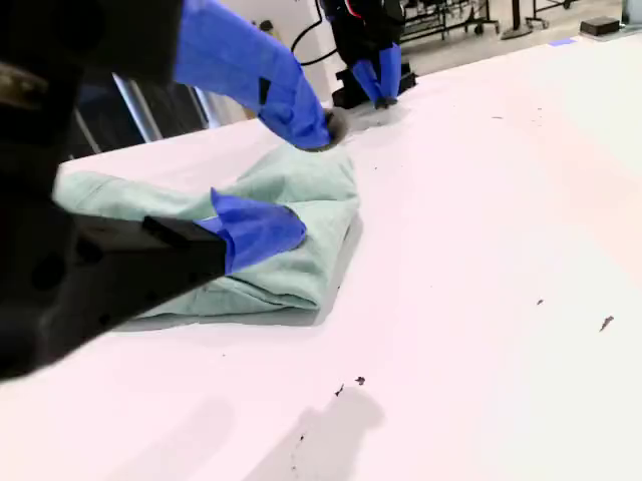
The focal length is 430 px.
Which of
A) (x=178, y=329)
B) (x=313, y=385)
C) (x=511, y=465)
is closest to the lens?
(x=511, y=465)

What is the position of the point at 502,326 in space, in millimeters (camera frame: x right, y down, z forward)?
(49, 32, 136)

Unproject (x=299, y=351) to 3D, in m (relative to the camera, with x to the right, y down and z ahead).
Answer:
(-0.015, 0.045, 0.149)

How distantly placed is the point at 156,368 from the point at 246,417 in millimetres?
51

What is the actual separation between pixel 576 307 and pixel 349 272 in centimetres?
8.7

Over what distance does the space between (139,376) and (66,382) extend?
3.3 centimetres

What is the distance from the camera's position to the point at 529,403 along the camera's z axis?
110mm

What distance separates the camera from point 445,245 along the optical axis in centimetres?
18.8

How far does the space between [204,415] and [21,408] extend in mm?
79

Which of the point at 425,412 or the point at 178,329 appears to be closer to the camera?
the point at 425,412

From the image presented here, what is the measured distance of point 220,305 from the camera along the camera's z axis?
0.181 meters

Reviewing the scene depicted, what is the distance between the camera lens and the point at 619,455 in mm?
94

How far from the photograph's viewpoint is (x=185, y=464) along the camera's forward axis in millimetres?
120

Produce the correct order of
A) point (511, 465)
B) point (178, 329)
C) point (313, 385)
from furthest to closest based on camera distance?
point (178, 329), point (313, 385), point (511, 465)

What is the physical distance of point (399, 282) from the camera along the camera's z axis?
17.1cm

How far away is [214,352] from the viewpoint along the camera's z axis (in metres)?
0.161

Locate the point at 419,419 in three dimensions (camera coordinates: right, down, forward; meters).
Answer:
(0.020, 0.053, 0.113)

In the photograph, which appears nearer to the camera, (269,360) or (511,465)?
(511,465)

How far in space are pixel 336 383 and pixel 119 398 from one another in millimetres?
78

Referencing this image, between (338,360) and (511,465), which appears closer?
(511,465)

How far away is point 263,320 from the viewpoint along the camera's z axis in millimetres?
171

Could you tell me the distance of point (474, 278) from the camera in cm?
16.1
